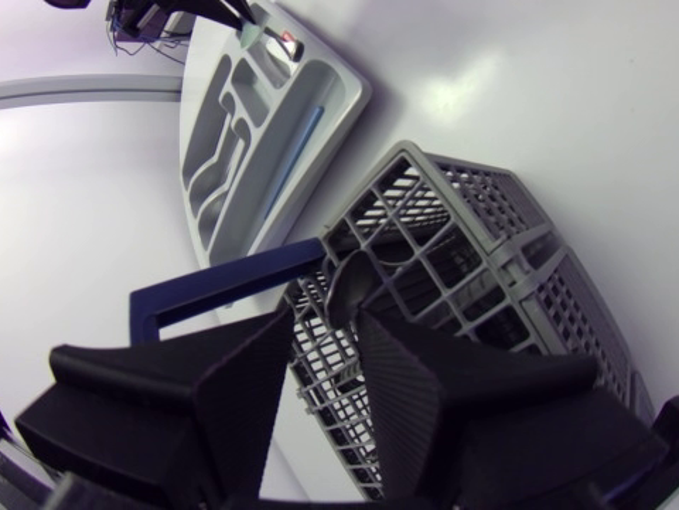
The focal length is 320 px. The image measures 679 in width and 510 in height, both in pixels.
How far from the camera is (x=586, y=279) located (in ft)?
0.467

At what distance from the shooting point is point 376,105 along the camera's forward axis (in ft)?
0.835

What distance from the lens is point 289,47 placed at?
1.053 feet

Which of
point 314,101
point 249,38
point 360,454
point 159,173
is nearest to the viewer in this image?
point 360,454

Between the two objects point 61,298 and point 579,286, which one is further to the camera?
point 61,298

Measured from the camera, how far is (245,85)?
1.215ft

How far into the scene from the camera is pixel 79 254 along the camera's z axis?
1.823 feet

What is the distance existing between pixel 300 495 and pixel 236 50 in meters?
0.764

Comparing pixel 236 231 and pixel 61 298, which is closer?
pixel 236 231

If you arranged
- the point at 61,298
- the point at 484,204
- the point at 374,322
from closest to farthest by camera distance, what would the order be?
the point at 374,322 < the point at 484,204 < the point at 61,298

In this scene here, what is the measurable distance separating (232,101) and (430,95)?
291 millimetres

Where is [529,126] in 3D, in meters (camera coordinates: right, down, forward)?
(0.123, -0.079, 0.167)

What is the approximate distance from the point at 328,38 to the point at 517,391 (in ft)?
1.136

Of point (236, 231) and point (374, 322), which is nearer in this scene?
point (374, 322)

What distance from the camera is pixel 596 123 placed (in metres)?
0.133

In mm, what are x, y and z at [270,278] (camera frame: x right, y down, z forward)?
(-27, 10, 126)

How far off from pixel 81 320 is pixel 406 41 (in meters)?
0.709

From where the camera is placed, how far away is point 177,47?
1.047 metres

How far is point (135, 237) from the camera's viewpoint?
2.169 ft

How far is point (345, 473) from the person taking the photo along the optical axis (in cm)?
38.3

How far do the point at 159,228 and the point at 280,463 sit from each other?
0.610 metres

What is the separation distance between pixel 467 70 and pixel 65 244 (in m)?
0.815

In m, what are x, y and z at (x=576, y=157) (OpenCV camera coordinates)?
(0.144, -0.055, 0.148)
